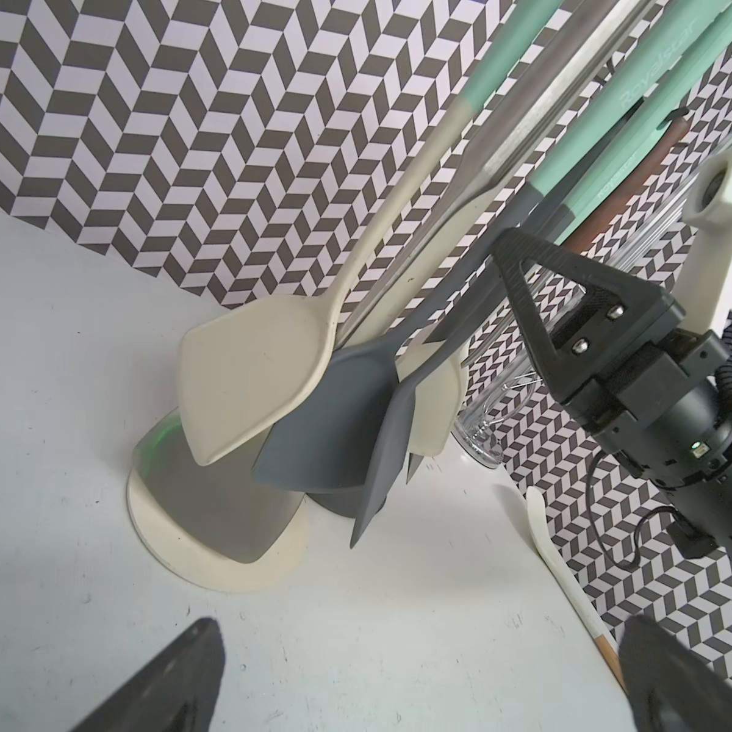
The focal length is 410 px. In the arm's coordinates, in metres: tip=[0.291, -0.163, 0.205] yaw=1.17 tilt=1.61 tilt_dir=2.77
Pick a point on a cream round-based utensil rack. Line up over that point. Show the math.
Cream round-based utensil rack: pixel (180, 545)
Going straight down, the gripper lands: below the image
Offset right in the image ≈ -0.042 m
Offset up in the image ≈ 0.144 m
Image right, in the arm's axes = (cos(yaw), sin(yaw)) = (cos(1.17), sin(1.17)) = (0.390, 0.921)
Image up, in the arm's axes = (-sin(yaw), cos(yaw)) = (-0.921, 0.390)
Move = offset right × image right + offset up × image up = -0.042 × (0.390, 0.921) + 0.144 × (-0.921, 0.390) = (-0.149, 0.017) m
New position = tip + move = (0.291, -0.163) + (-0.149, 0.017) = (0.142, -0.146) m
Length of the move = √((-0.149)² + 0.017²) = 0.150 m
Lined up before moving (within 0.02 m)? 0.150 ≥ 0.02, so no
